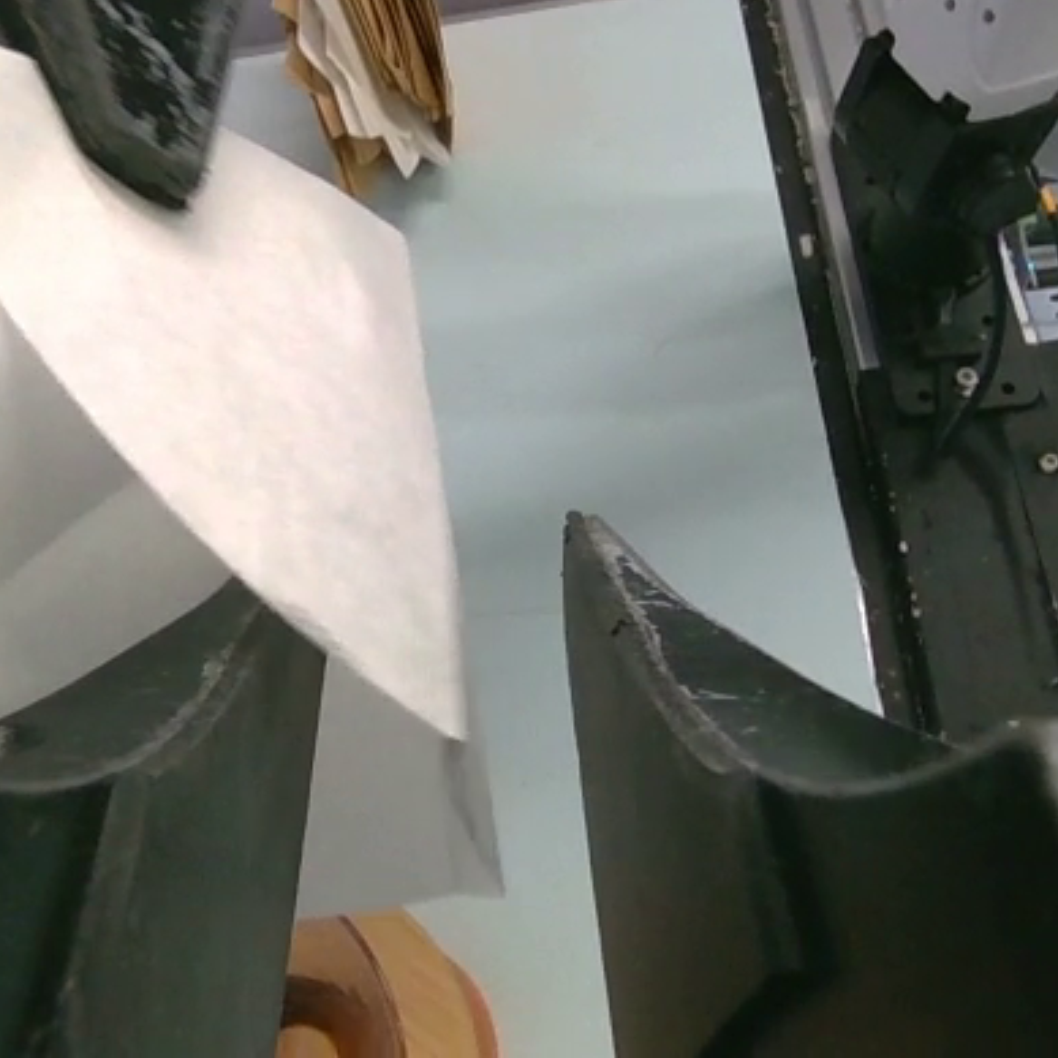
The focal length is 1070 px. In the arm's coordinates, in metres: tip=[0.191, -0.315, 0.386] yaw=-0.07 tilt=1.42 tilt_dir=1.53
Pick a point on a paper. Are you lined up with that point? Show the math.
Paper: at (205, 406)
Where the gripper would land, going straight down: (445, 539)
Error right in the picture ≈ -0.014 m
Error up in the picture ≈ -0.006 m (measured parallel to the ground, though from here the point appears above the landing spot)
Picture right, in the arm's axes = (cos(yaw), sin(yaw)) = (cos(-0.07), sin(-0.07)) = (0.998, -0.070)
Picture up, in the arm's axes = (-sin(yaw), cos(yaw)) = (0.070, 0.998)
Move = error right × picture right + error up × picture up = -0.014 × (0.998, -0.070) + (-0.006) × (0.070, 0.998) = (-0.014, -0.005) m
New position = tip + move = (0.191, -0.315) + (-0.014, -0.005) = (0.177, -0.320) m
Distance to move = √((-0.014)² + (-0.005)²) = 0.015 m
Lined up (within 0.02 m)? 0.015 < 0.02, so yes
